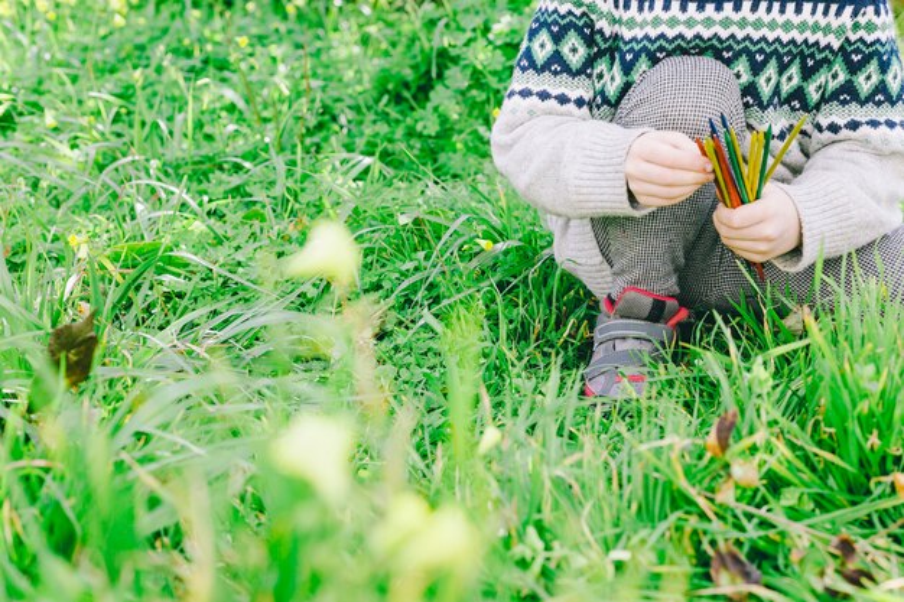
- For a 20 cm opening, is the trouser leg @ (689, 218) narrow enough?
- yes
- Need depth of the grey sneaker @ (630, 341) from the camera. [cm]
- Maybe 164.7 cm.
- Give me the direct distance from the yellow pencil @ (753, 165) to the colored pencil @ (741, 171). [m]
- 0.014 m
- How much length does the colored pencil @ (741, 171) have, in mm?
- Around 156 mm long.
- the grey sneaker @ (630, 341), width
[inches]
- It's about 3.0 in across.
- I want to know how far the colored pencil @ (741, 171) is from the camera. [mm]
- Depth: 1509 mm.
